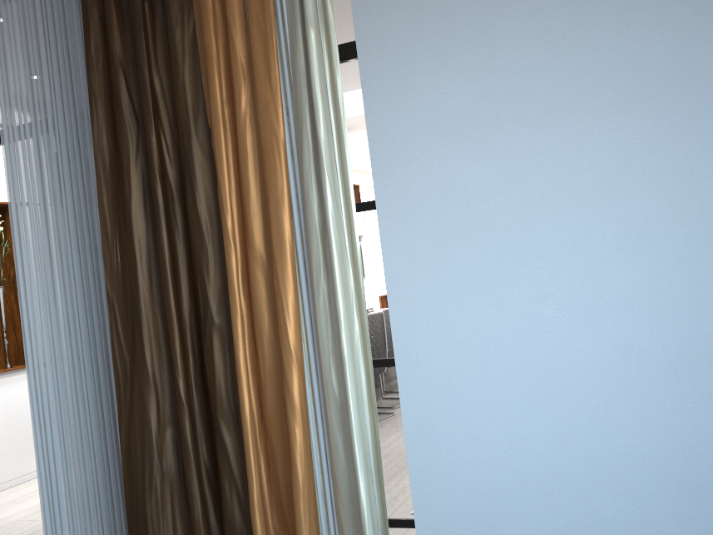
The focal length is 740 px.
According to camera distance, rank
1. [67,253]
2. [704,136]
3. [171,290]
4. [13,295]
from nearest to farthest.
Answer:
[704,136], [171,290], [67,253], [13,295]

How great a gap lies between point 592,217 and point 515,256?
228 millimetres

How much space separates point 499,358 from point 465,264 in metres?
0.28

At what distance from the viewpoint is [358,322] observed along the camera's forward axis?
2133 mm

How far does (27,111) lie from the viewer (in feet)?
8.59

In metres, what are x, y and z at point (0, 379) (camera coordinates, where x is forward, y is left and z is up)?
(6.22, 2.96, -0.93)

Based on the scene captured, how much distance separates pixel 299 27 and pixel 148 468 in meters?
1.39

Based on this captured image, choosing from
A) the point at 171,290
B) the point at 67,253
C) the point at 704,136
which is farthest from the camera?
the point at 67,253

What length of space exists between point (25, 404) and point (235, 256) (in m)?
5.05

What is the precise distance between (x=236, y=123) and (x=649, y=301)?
1273 mm

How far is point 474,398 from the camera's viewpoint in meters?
2.06

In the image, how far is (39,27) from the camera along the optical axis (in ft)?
8.44

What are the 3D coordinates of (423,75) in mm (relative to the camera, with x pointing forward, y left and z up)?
(2085, -192, 546)

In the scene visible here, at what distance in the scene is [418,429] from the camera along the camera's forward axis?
2.13 meters

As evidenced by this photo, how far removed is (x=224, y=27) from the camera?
89.1 inches

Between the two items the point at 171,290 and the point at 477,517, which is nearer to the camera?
the point at 477,517

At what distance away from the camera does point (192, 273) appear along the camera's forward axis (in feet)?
7.62

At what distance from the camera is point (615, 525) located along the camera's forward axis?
1.93m

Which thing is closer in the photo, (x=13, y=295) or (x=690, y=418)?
(x=690, y=418)

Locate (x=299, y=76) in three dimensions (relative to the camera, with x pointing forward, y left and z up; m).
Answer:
(2.15, 0.17, 0.56)

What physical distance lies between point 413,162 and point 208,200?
64 centimetres

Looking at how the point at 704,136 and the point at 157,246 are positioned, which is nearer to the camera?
the point at 704,136

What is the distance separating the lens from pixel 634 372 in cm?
189
